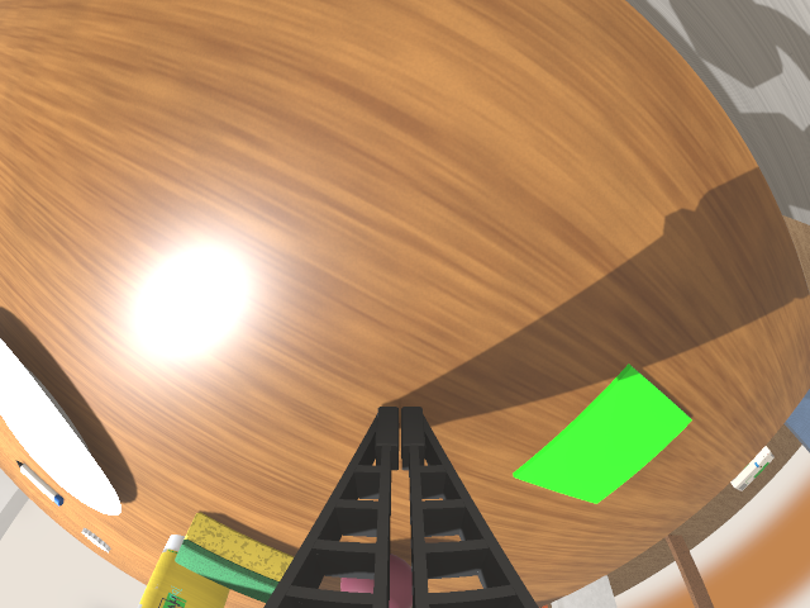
1. In the wrist view, how should the gripper be shifted to sit in line with the tile at pixel (608, 440), in meters?
right by 0.086 m; down by 0.017 m
2. Of the plate at pixel (51, 436) and the sponge at pixel (232, 559), which is nearer to your fingertips?
the sponge
3. For a student exercise: find the displacement, in the gripper frame, from the fingertips to the point at (541, 557). (in meters)
right by 0.091 m; down by 0.138 m; forward by 0.005 m
4. What's the horizontal offset of the point at (311, 492) from the tool tip in this view, in meters?
left by 0.041 m
5. hmm, the point at (95, 346)... left of my hand or right?
left
6. Looking at the wrist feed, should the fingers be moved up or down to point at the point at (311, 492)?
down
7. Let me know the depth of the tile at pixel (608, 440). (in meters)
0.117 m
